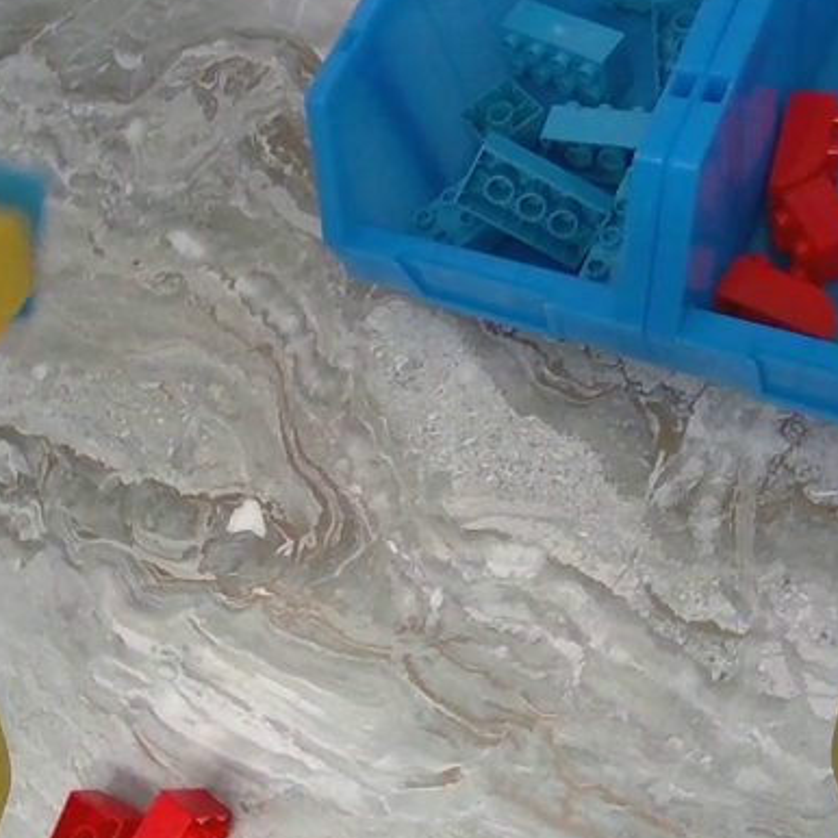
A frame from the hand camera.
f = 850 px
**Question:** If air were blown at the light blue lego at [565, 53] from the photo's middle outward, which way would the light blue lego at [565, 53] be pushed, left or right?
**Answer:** right

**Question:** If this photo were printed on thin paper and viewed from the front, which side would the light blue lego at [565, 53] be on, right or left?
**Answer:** right

